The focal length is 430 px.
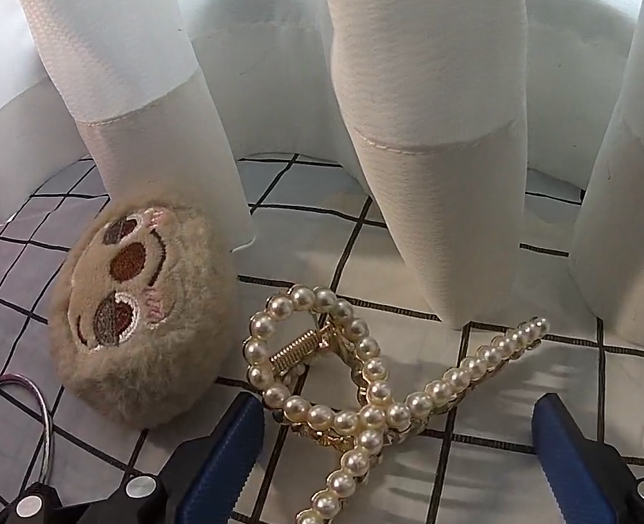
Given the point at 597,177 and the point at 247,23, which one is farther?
the point at 247,23

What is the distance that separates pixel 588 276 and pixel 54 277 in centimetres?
23.2

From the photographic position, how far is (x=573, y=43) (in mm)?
128

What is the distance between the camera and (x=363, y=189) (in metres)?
0.184

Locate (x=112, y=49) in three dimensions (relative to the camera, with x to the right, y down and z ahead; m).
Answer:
(-0.064, -0.062, 0.104)

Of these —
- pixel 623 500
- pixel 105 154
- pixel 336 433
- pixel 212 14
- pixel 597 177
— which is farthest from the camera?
pixel 212 14

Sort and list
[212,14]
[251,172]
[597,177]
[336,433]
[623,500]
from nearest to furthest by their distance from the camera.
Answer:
[623,500], [336,433], [597,177], [212,14], [251,172]

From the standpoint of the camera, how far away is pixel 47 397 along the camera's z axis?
0.139 meters

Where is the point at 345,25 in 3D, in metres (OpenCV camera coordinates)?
(0.003, -0.048, 0.077)

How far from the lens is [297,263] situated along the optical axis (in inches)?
6.28

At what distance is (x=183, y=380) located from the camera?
0.108 m

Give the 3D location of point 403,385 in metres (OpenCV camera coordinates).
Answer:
(0.024, 0.037, 0.123)

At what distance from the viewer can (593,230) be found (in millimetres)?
117

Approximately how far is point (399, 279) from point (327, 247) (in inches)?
1.25

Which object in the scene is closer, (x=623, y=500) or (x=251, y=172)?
(x=623, y=500)

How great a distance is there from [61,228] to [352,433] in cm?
20.4

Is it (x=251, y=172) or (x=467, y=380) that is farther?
(x=251, y=172)

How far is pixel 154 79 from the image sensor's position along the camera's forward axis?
0.375 feet

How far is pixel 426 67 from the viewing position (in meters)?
0.074

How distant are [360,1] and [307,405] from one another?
0.085 meters

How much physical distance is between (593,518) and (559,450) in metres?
0.023

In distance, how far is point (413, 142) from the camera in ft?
0.286

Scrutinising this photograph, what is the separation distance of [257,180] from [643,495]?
0.628ft
